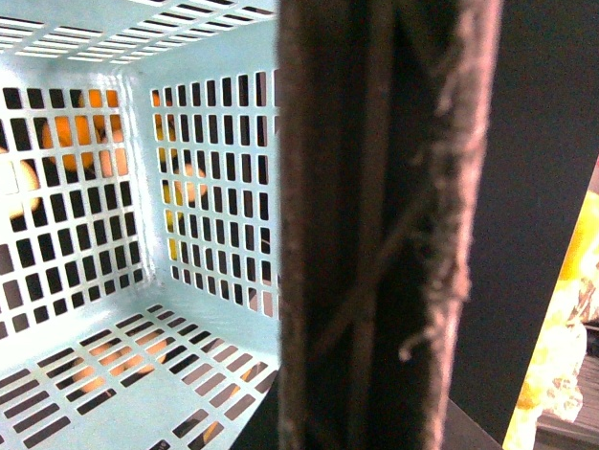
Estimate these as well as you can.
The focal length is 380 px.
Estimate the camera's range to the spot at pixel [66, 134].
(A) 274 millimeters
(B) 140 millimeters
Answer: (A) 274 millimeters
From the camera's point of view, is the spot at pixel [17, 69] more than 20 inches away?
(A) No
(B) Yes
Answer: (A) No
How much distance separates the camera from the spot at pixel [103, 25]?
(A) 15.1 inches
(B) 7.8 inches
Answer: (B) 7.8 inches
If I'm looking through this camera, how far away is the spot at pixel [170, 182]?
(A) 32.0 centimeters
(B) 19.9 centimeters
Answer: (A) 32.0 centimeters
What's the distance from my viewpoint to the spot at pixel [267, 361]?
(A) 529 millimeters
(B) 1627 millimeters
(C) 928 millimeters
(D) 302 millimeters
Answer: (D) 302 millimeters
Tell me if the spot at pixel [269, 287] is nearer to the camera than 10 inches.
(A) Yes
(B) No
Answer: (B) No
